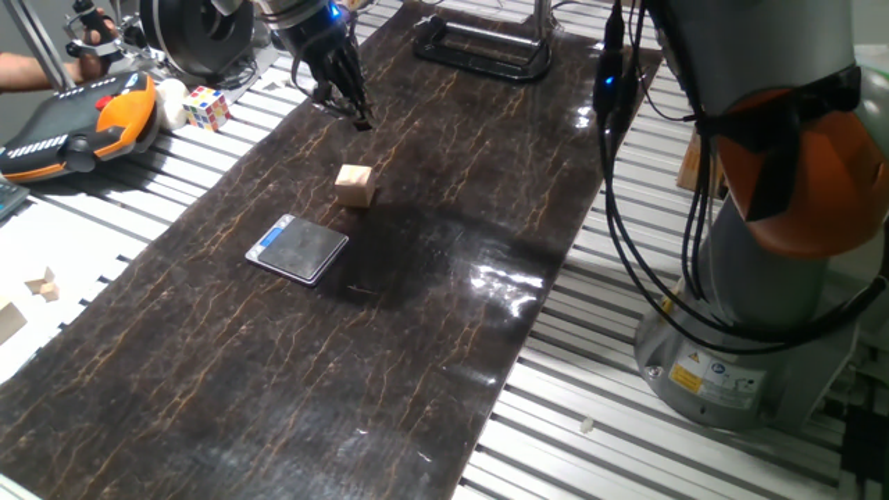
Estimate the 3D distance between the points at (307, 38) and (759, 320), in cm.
57.4
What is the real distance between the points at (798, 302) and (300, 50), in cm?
60.3
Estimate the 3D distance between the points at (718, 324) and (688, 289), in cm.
4.9
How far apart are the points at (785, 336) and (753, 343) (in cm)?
3.1
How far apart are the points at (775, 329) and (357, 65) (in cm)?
58.0
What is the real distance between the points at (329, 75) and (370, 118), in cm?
10.7
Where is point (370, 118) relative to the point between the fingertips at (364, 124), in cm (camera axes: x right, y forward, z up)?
0.8, -0.1, 0.7
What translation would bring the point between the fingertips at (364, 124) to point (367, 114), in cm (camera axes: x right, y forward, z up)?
0.4, -0.6, 1.2
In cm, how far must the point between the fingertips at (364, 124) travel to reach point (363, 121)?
1.9
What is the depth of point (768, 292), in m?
0.657
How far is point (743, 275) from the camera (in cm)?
66.7
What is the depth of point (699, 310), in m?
0.695
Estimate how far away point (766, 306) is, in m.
0.656
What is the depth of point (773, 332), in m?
0.661
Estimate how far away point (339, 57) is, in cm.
78.4
